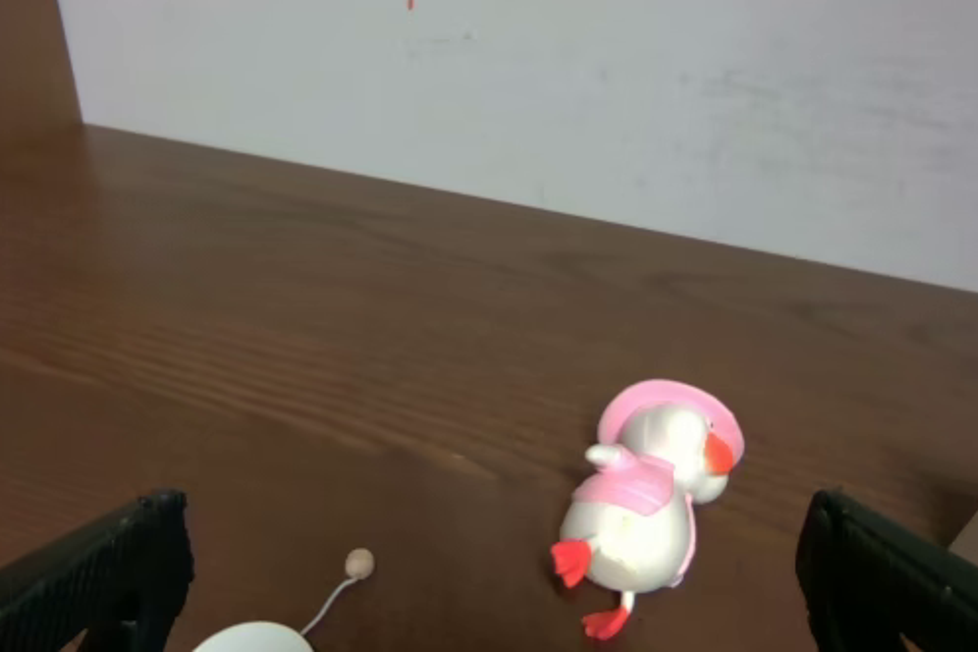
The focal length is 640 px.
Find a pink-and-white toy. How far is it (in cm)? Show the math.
Pixel: (666, 454)
Opposite edges: (583, 483), (694, 536)
Span in the image = sqrt((694 - 583)^2 + (536 - 483)^2) = 123 px
True span ≈ 5.0 cm
Distance from the camera = focal length * true span / span in the image = 640 * 5.0 / 123 = 26.0 cm
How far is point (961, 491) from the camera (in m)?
0.355
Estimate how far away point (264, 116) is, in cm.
63.1
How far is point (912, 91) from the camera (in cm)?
50.9
